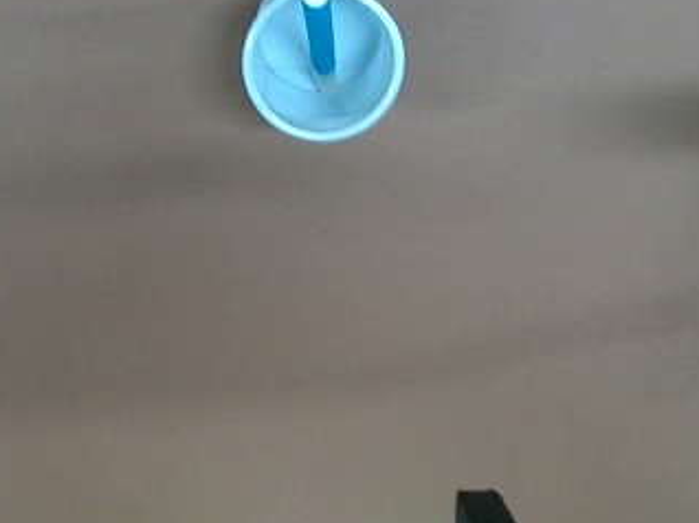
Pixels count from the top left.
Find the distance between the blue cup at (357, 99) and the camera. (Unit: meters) Estimated at 0.523 meters.
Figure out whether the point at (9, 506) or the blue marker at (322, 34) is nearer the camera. The blue marker at (322, 34) is the nearer one.
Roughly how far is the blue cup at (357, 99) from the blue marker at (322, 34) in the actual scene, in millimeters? About 56 millimeters.
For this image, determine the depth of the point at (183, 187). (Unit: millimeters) Estimated at 598 millimeters.
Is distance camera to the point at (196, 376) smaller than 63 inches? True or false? true
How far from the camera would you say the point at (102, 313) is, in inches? Depth: 25.1 inches.
